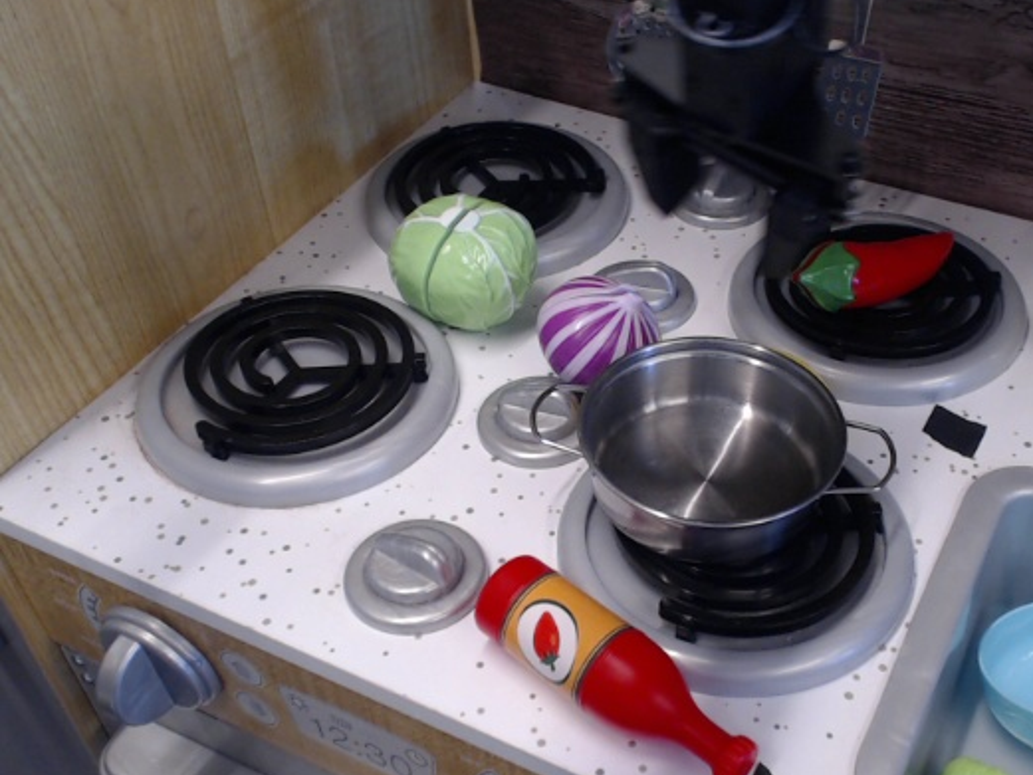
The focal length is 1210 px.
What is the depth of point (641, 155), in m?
0.449
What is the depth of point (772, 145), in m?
0.403
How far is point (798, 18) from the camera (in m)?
0.385
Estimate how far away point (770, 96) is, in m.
0.400
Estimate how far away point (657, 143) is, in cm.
44.0
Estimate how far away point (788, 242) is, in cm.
43.0
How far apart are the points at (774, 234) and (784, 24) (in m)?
0.083
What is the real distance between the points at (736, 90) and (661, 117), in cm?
5.3
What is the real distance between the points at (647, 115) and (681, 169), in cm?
3.9
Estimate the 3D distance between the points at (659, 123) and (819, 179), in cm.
6.5
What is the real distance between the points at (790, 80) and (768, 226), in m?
0.051
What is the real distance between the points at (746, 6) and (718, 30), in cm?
1.3
